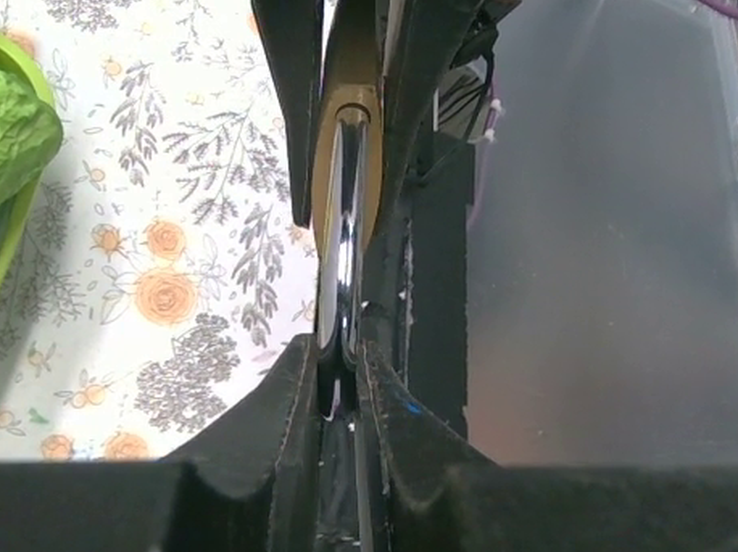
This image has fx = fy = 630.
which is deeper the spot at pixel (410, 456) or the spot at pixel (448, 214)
The spot at pixel (448, 214)
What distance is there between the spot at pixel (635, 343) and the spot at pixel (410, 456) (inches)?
22.8 inches
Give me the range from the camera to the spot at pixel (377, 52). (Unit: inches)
6.3 inches
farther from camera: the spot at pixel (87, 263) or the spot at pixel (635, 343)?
The spot at pixel (635, 343)
